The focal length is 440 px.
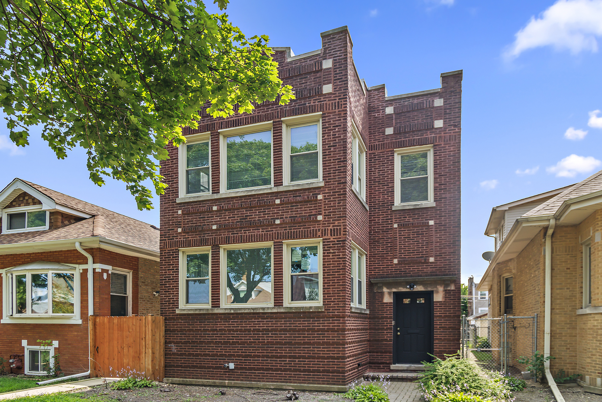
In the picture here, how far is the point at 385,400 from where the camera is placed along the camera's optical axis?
9.00m

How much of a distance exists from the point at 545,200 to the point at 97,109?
13704 millimetres

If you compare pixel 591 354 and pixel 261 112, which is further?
pixel 261 112

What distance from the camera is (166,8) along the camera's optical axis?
5.99 metres

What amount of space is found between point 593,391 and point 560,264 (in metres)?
2.70

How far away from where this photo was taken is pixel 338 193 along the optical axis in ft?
35.9

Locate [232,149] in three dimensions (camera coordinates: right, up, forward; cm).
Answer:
(-192, 144, 1243)

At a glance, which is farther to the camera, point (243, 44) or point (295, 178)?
point (295, 178)

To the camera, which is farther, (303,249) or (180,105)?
(303,249)

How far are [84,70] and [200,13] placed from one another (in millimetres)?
2676

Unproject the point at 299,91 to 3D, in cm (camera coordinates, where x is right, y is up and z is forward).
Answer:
(-3, 287, 1166)

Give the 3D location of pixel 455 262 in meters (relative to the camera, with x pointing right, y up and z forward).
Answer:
(4.36, -1.72, 12.52)

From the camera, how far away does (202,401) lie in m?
9.57

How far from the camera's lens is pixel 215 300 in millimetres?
11812

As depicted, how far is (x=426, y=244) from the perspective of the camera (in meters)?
12.9

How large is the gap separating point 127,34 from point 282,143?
205 inches

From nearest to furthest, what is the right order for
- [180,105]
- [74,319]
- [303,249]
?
[180,105] < [303,249] < [74,319]

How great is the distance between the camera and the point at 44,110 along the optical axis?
7434mm

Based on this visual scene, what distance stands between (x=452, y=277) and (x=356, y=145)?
14.8 ft

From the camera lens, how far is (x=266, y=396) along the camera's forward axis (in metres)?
9.89

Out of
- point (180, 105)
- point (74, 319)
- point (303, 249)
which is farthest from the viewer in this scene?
point (74, 319)

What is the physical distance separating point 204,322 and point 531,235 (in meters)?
8.86

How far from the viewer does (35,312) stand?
13.8 meters
